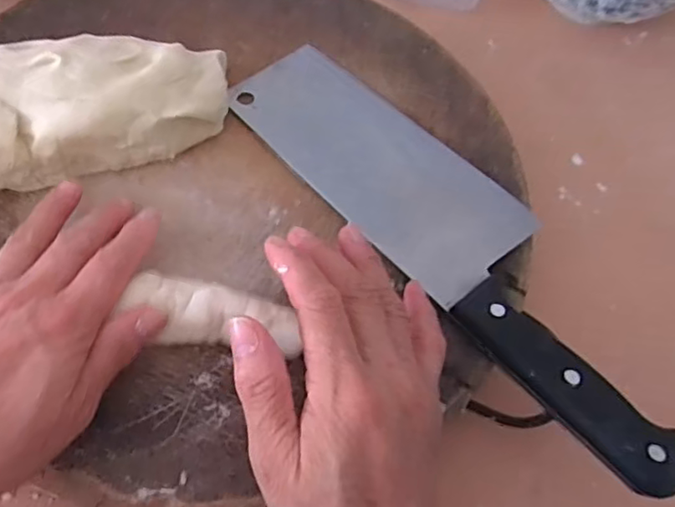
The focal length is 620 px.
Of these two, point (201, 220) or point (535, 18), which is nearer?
point (201, 220)

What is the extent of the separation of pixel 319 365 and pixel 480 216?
14.8 centimetres

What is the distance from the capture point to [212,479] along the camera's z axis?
0.854ft

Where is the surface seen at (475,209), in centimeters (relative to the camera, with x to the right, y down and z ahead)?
(7.1, -2.4, 34.3)

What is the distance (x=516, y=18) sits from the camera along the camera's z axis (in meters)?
0.52

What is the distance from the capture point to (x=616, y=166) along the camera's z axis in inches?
17.34

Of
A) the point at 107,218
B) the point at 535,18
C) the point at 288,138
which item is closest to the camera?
the point at 107,218

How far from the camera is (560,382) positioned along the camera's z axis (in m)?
0.29

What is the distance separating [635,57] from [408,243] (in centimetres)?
30.0

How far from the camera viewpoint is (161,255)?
0.31 metres

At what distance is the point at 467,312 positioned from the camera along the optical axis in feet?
1.01

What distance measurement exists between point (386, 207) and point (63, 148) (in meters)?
0.17

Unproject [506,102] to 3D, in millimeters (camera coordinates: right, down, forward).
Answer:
(120, -110, 469)

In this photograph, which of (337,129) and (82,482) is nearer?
(82,482)

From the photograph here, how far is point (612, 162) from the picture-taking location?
17.40 inches

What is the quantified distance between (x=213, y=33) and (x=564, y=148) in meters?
0.25

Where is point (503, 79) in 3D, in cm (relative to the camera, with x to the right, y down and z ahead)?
(12.1, -13.0, 48.1)

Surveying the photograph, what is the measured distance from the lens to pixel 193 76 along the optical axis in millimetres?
325

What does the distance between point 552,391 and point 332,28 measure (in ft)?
0.86

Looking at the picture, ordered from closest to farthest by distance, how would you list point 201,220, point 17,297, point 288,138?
point 17,297 → point 201,220 → point 288,138

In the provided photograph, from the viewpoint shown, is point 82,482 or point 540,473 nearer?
point 82,482

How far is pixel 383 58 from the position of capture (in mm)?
407

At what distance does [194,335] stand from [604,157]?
1.022ft
